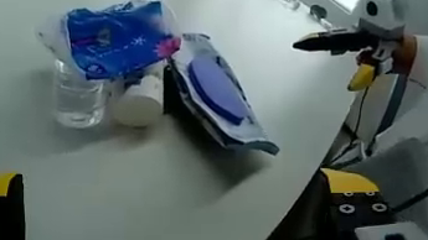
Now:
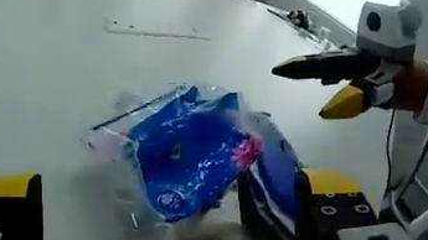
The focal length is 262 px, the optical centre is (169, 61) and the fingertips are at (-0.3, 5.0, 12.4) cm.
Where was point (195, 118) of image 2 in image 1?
[123, 16]
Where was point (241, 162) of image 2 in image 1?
[162, 53]
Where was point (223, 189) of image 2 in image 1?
[144, 71]
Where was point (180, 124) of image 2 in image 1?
[108, 17]
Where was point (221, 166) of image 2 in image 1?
[141, 50]
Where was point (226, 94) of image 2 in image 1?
[151, 3]
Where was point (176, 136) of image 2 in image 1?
[103, 23]
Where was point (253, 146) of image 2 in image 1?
[174, 43]
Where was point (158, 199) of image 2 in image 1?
[84, 67]
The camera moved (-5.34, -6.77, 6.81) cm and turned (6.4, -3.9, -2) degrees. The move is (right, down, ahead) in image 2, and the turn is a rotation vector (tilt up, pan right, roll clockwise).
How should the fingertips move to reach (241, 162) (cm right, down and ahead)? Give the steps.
Match in image 1: (162, 53)
Lens distortion: too large to triangulate
Depth ≈ 21.4 cm
Right of the camera ≈ 6.3 cm
Down from the camera ≈ 9.0 cm
From the fingertips = (right, down, depth) - fingertips = (6.3, 9.0, 21.4) - (-0.3, 5.0, 12.4) = (6.6, 4.0, 9.0) cm
Is that point where the fingertips would close? no
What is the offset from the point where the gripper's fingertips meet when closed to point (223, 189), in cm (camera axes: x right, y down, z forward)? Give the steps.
Match in image 1: (144, 71)
Lens distortion: too large to triangulate
Depth ≈ 19.6 cm
Right of the camera ≈ 4.5 cm
Down from the camera ≈ 10.7 cm
From the fingertips = (right, down, depth) - fingertips = (4.5, 10.7, 19.6) - (-0.3, 5.0, 12.4) = (4.8, 5.7, 7.2) cm
Is that point where the fingertips would close? no
